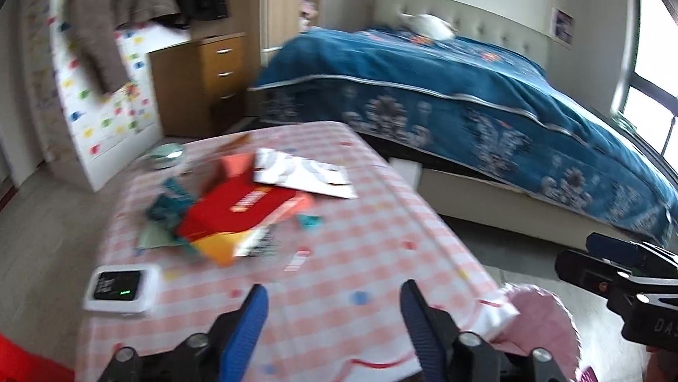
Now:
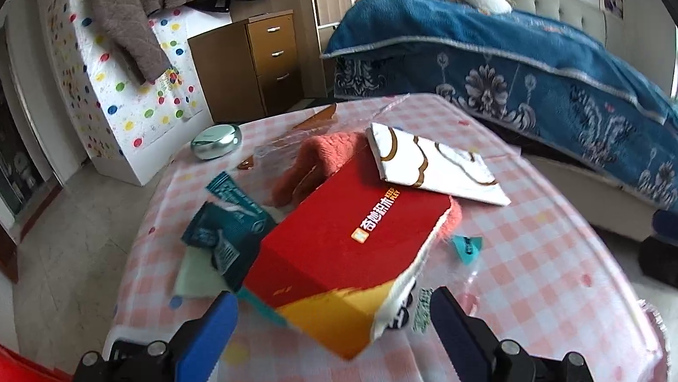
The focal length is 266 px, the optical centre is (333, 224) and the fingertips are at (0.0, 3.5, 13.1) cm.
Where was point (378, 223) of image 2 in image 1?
[247, 203]
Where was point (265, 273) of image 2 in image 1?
[187, 224]
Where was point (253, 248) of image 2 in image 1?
[186, 217]
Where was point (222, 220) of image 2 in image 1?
[171, 202]
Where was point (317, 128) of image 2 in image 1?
[234, 149]
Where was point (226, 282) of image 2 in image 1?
[172, 235]
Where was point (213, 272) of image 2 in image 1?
[164, 232]
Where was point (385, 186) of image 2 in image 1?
[258, 184]
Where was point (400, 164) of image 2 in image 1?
[271, 172]
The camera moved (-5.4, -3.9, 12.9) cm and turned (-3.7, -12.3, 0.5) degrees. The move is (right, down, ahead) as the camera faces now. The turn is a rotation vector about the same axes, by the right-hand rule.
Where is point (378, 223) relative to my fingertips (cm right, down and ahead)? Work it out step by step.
In image 1: (247, 203)
Lens distortion: small
Without the rotation = (247, 203) rotated by (3.7, 12.3, -0.5) degrees = (306, 187)
Disparity in x = 306 - 378 = -72 px
Pixels from centre = 306 - 333 = -27 px
Depth = (focal length * move right - pixels from centre * move ahead) / disparity = (266 * (-5.4) - (-27) * 12.9) / (-72) = (-1436.4 - (-348.3)) / (-72) = -1088.1 / (-72) = 15.1 cm
Right of the camera = (x - centre x) * depth / focal length = (378 - 333) * 15.1 / 266 = 2.6 cm
Down from the camera = (y - centre y) * depth / focal length = (223 - 224) * 15.1 / 266 = -0.1 cm
Offset = (right, down, depth) - fingertips = (2.6, -0.1, 15.1) - (0.0, 3.5, 13.1) = (2.6, -3.6, 2.0) cm
Would closing now pinch that exact spot? no
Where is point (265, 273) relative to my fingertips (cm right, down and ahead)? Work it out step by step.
In image 1: (187, 224)
Lens distortion: significant, but it mostly cancels in the depth
Without the rotation = (187, 224) rotated by (3.7, 12.3, -0.5) degrees = (254, 208)
Disparity in y = 208 - 273 = -65 px
Pixels from centre = 208 - 224 = -16 px
Depth = (focal length * move down - pixels from centre * move ahead) / disparity = (266 * (-3.9) - (-16) * 12.9) / (-65) = (-1037.4 - (-206.4)) / (-65) = -831 / (-65) = 12.8 cm
Right of the camera = (x - centre x) * depth / focal length = (265 - 333) * 12.8 / 266 = -3.3 cm
Down from the camera = (y - centre y) * depth / focal length = (273 - 224) * 12.8 / 266 = 2.4 cm
Offset = (right, down, depth) - fingertips = (-3.3, 2.4, 12.8) - (0.0, 3.5, 13.1) = (-3.3, -1.1, -0.3) cm
Would closing now pinch that exact spot? maybe
